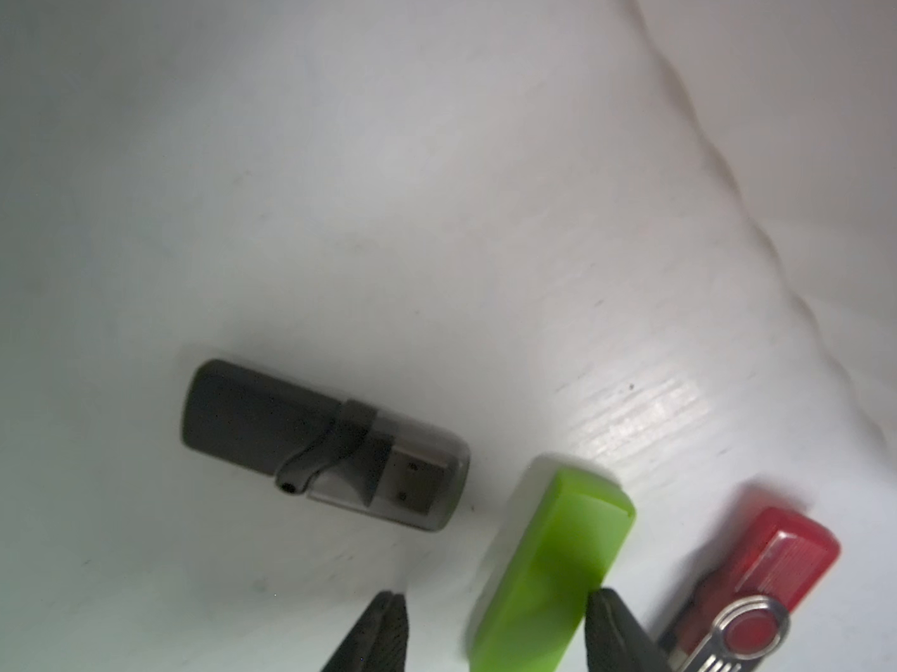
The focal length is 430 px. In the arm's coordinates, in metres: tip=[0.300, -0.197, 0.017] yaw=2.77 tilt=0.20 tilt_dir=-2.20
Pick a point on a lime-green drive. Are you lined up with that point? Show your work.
Lime-green drive: pixel (549, 587)
Where the gripper would land: (503, 605)
Offset right in the picture ≈ 0.010 m
Offset up in the picture ≈ 0.005 m
Picture right, in the arm's axes = (cos(yaw), sin(yaw)) = (cos(2.77), sin(2.77)) = (-0.932, 0.363)
Picture up, in the arm's axes = (-sin(yaw), cos(yaw)) = (-0.363, -0.932)
Move = offset right * picture right + offset up * picture up = 0.010 * (-0.932, 0.363) + 0.005 * (-0.363, -0.932) = (-0.011, -0.001) m
New position = tip + move = (0.300, -0.197) + (-0.011, -0.001) = (0.289, -0.198) m
Length of the move = sqrt((-0.011)^2 + (-0.001)^2) = 0.011 m
Lined up (within 0.02 m)? 0.011 < 0.02, so yes
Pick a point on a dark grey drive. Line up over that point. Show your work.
Dark grey drive: pixel (321, 445)
Where the gripper would land: (503, 605)
Offset right in the picture ≈ -0.035 m
Offset up in the picture ≈ 0.039 m
Picture right, in the arm's axes = (cos(yaw), sin(yaw)) = (cos(2.77), sin(2.77)) = (-0.932, 0.363)
Picture up, in the arm's axes = (-sin(yaw), cos(yaw)) = (-0.363, -0.932)
Move = offset right * picture right + offset up * picture up = -0.035 * (-0.932, 0.363) + 0.039 * (-0.363, -0.932) = (0.018, -0.049) m
New position = tip + move = (0.300, -0.197) + (0.018, -0.049) = (0.318, -0.246) m
Length of the move = sqrt(0.018^2 + (-0.049)^2) = 0.052 m
Lined up already (within 0.02 m)? 0.052 >= 0.02, so no
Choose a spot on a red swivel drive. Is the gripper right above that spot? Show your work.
Red swivel drive: pixel (768, 571)
Where the gripper would land: (503, 605)
Offset right in the picture ≈ 0.059 m
Offset up in the picture ≈ 0.007 m
Picture right, in the arm's axes = (cos(yaw), sin(yaw)) = (cos(2.77), sin(2.77)) = (-0.932, 0.363)
Picture up, in the arm's axes = (-sin(yaw), cos(yaw)) = (-0.363, -0.932)
Move = offset right * picture right + offset up * picture up = 0.059 * (-0.932, 0.363) + 0.007 * (-0.363, -0.932) = (-0.058, 0.015) m
New position = tip + move = (0.300, -0.197) + (-0.058, 0.015) = (0.242, -0.182) m
Length of the move = sqrt((-0.058)^2 + 0.015^2) = 0.060 m
Lined up (within 0.02 m)? 0.060 >= 0.02, so no
